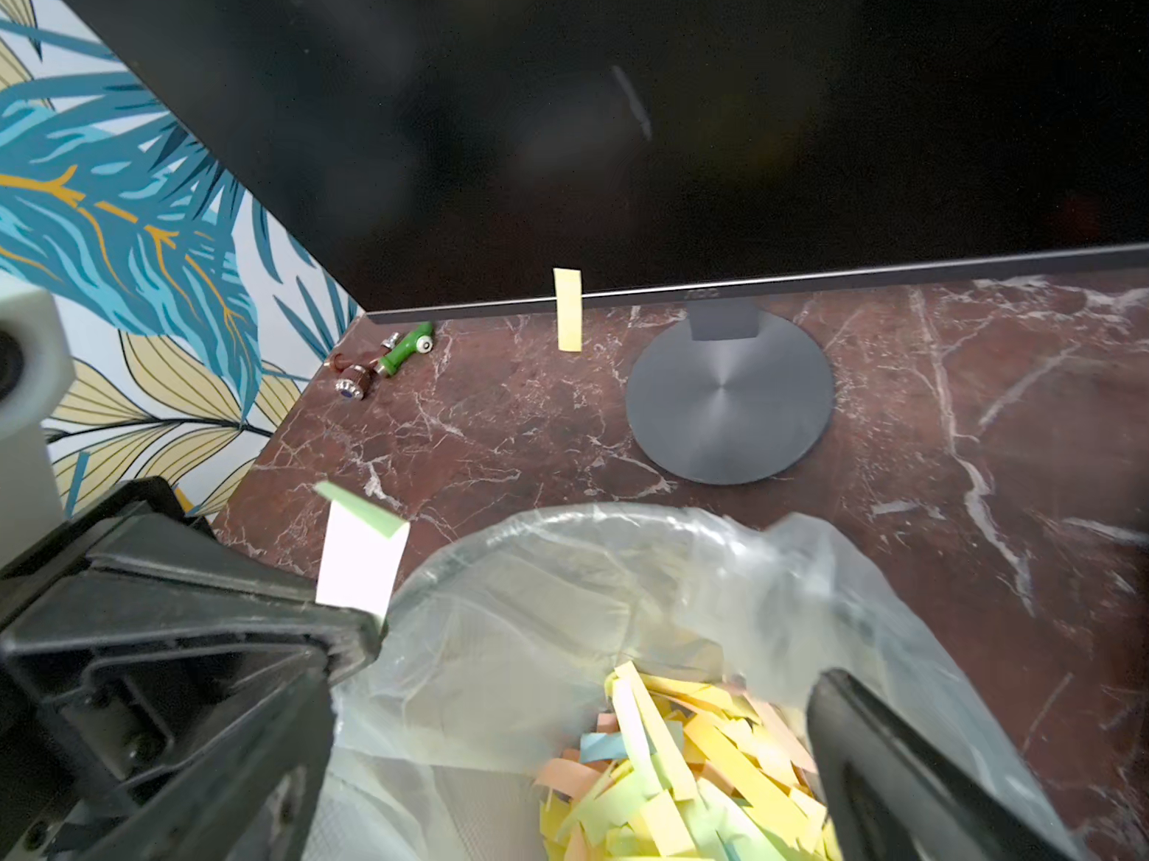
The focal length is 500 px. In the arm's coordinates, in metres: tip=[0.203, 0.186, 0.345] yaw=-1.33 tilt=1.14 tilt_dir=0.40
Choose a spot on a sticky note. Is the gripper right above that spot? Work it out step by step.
Sticky note: pixel (367, 537)
Where the gripper would land: (713, 782)
Error right in the image ≈ -0.055 m
Error up in the image ≈ 0.036 m
Image right, in the arm's axes = (cos(yaw), sin(yaw)) = (cos(-1.33), sin(-1.33)) = (0.238, -0.971)
Image up, in the arm's axes = (-sin(yaw), cos(yaw)) = (0.971, 0.238)
Move = error right × image right + error up × image up = -0.055 × (0.238, -0.971) + 0.036 × (0.971, 0.238) = (0.022, 0.062) m
Target = tip + move = (0.203, 0.186) + (0.022, 0.062) = (0.225, 0.248) m
Length of the move = √(0.022² + 0.062²) = 0.066 m
Lined up (within 0.02 m)? 0.066 ≥ 0.02, so no
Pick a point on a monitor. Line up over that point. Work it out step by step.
Monitor: pixel (696, 138)
Where the gripper would land: (713, 782)
Error right in the image ≈ 0.054 m (measured in the arm's xy plane; from this camera angle, the point appears left of the landing spot)
Error up in the image ≈ 0.248 m
Image right, in the arm's axes = (cos(yaw), sin(yaw)) = (cos(-1.33), sin(-1.33)) = (0.238, -0.971)
Image up, in the arm's axes = (-sin(yaw), cos(yaw)) = (0.971, 0.238)
Move = error right × image right + error up × image up = 0.054 × (0.238, -0.971) + 0.248 × (0.971, 0.238) = (0.254, 0.007) m
Target = tip + move = (0.203, 0.186) + (0.254, 0.007) = (0.457, 0.193) m
Length of the move = √(0.254² + 0.007²) = 0.254 m
Lined up to begin with (within 0.02 m)? 0.254 ≥ 0.02, so no
